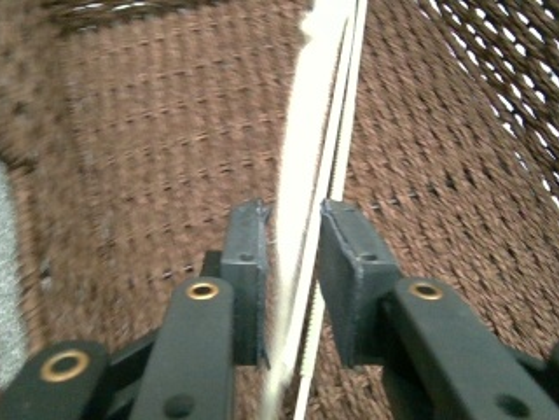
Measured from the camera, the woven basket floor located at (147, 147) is 21.4cm away.
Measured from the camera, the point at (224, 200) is 20.8cm away.
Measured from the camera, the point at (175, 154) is 21.5cm away.
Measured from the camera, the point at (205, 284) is 7.1cm away.
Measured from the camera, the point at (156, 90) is 23.0cm away.
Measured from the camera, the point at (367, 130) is 23.4cm away.
